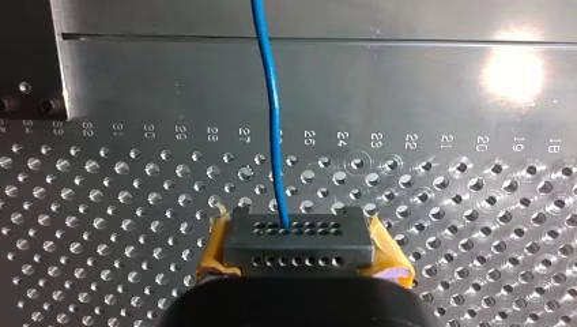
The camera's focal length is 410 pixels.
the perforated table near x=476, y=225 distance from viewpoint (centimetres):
25.5
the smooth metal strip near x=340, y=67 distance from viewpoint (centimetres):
23.4
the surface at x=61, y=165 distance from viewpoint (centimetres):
27.2
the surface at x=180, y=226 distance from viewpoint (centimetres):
27.5
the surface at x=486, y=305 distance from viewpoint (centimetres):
27.2
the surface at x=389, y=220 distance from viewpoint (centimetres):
25.9
